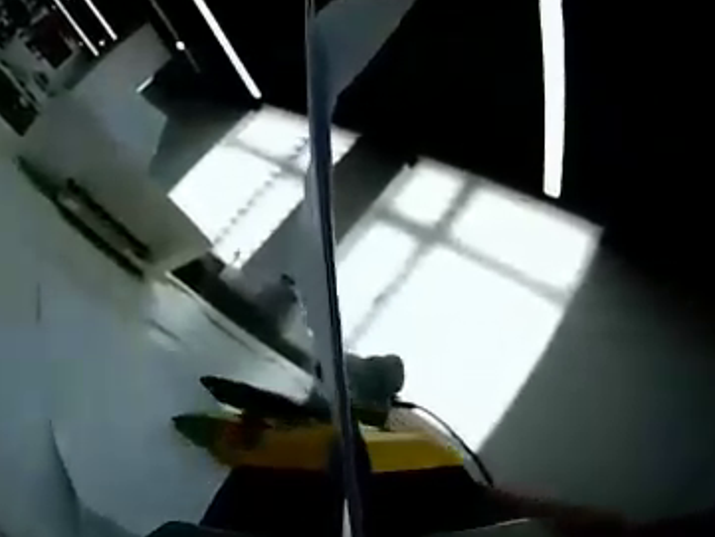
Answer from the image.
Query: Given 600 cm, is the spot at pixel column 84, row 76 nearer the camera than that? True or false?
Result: true
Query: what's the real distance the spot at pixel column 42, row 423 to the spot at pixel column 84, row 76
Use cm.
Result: approximately 579.4 cm
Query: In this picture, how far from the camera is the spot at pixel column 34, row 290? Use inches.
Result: approximately 9.9 in
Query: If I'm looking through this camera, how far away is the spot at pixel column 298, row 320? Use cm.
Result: approximately 254.7 cm
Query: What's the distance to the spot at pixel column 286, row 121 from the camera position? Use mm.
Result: approximately 4451 mm
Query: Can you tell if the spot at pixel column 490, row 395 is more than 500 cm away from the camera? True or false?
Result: false
